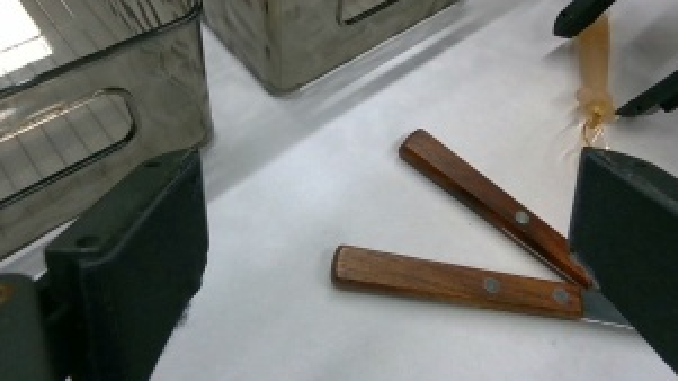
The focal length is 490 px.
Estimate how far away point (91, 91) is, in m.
0.151
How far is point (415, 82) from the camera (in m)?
0.258
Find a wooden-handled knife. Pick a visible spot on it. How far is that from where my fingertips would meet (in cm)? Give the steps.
Where the fingertips would meet: at (395, 168), depth ≈ 11.2 cm
Wooden-handled knife: at (487, 201), depth ≈ 21.0 cm
Forward = object depth - fingertip depth = 21.0 - 11.2 = 9.8 cm
Right of the fingertips ≈ 4.9 cm
Down from the fingertips ≈ 2.0 cm
Straight-line distance = √(forward² + right² + down²) = √(9.8² + 4.9² + 2.0²) = 11.1 cm
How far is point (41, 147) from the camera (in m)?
0.207
